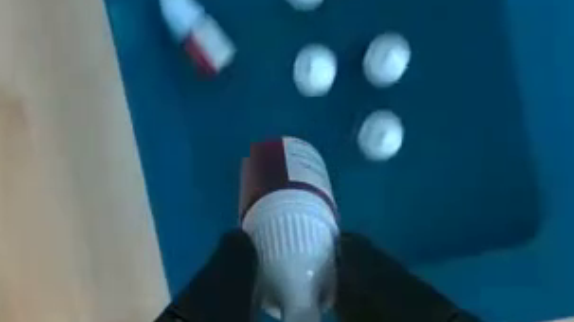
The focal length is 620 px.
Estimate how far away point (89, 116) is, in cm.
30.4
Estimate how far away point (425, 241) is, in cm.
30.4
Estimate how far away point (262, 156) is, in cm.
12.7
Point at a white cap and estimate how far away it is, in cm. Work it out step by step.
Position in the image: (387, 59)
Endpoints: (373, 85), (399, 35)
Size in pixels = sqrt((399 - 373)^2 + (85 - 35)^2) = 56 px
Real size: about 2.7 cm
Distance = focal length * real size / size in pixels = 620 * 2.7 / 56 = 29.9 cm
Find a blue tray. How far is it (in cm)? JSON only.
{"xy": [501, 209], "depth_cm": 30.1}
